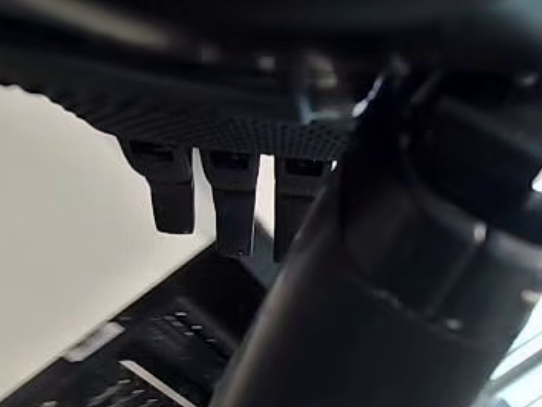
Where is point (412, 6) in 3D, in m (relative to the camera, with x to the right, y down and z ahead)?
(0.014, -0.019, 0.047)

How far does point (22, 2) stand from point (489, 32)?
0.162ft

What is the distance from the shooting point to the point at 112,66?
0.060m

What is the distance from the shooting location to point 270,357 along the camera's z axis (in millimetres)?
65

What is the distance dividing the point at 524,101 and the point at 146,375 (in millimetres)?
551

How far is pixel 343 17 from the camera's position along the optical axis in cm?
4.9

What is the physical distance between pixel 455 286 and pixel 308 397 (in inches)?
1.01

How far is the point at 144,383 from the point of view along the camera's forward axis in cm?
53.6

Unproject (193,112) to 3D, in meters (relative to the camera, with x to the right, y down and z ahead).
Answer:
(-0.011, -0.012, 0.069)

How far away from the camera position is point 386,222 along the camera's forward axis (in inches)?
2.16

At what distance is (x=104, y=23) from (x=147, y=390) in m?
0.555

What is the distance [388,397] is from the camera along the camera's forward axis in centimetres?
6.0

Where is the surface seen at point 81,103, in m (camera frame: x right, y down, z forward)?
(-0.027, -0.014, 0.073)

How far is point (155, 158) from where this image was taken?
133 millimetres

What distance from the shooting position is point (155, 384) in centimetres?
54.0

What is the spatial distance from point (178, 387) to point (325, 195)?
554 millimetres

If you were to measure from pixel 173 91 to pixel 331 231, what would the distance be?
0.026 metres

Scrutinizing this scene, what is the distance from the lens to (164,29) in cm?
5.5
